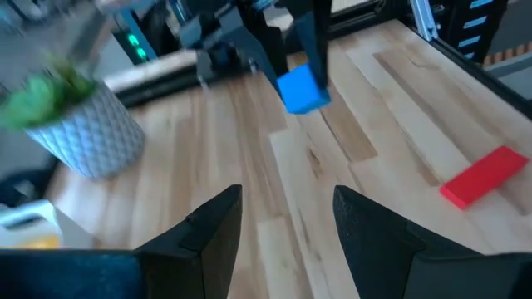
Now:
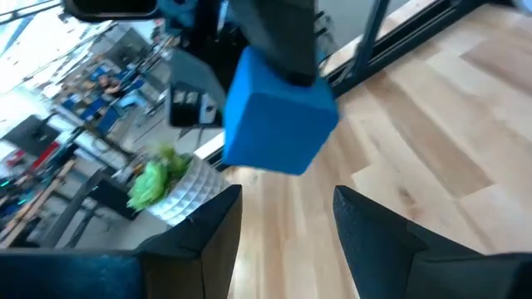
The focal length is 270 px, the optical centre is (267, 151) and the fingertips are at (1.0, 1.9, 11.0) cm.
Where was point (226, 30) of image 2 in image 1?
out of view
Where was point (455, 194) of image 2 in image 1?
[350, 160]
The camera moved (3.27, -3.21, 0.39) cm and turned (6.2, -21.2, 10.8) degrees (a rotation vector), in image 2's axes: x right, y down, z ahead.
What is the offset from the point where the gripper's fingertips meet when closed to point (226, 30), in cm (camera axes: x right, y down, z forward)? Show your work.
In image 1: out of view, so can't triangulate
Depth ≈ 14.5 cm
Right of the camera = (x - centre x) * depth / focal length = (226 - 267) * 14.5 / 270 = -2.2 cm
Down from the camera = (y - centre y) * depth / focal length = (30 - 151) * 14.5 / 270 = -6.5 cm
From the fingertips = (right, down, depth) - fingertips = (-2.2, -6.5, 14.5) - (1.0, 1.9, 11.0) = (-3.2, -8.4, 3.5) cm
Between the fingers? no
